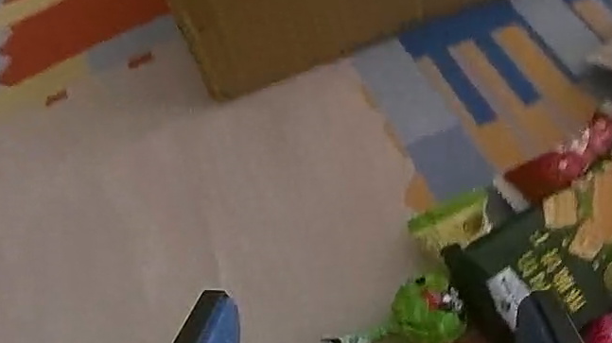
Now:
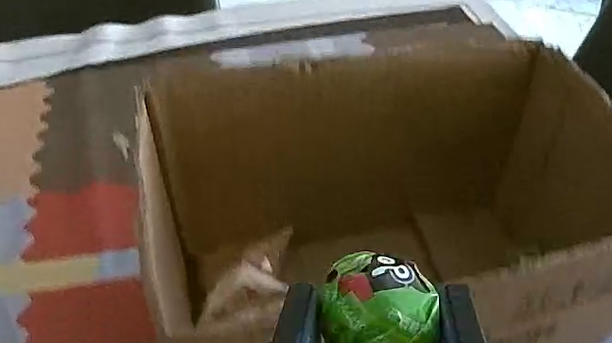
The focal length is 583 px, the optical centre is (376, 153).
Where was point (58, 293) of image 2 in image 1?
[39, 15]
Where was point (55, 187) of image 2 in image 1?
out of view
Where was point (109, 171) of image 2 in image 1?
out of view
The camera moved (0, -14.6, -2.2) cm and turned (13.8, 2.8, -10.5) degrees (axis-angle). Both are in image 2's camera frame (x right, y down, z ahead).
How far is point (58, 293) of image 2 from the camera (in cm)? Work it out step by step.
Match in image 1: (39, 15)
Lens distortion: too large to triangulate
Depth by eye ≈ 34.5 cm
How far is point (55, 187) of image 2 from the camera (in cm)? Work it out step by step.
Match in image 1: out of view, so can't triangulate
Depth by eye ≈ 41.4 cm
